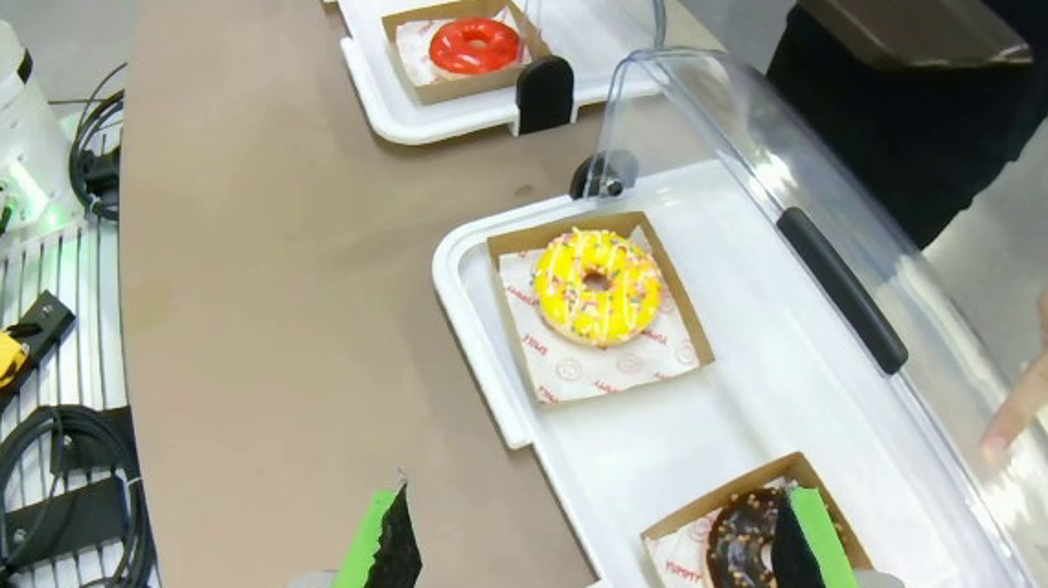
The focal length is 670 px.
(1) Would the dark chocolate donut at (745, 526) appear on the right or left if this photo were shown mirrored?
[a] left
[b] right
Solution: a
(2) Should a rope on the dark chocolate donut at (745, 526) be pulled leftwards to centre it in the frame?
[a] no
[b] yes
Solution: b
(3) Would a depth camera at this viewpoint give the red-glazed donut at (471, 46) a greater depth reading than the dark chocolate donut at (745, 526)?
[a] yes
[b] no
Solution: a
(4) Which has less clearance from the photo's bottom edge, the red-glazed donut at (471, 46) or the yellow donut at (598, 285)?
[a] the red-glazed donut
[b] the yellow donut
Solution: b
